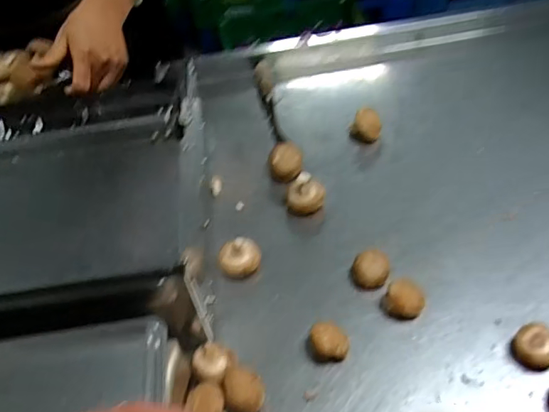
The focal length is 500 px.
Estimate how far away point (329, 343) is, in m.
0.521
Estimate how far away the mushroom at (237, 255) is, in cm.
62.1
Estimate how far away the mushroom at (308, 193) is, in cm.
67.7
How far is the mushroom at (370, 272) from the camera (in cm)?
59.5
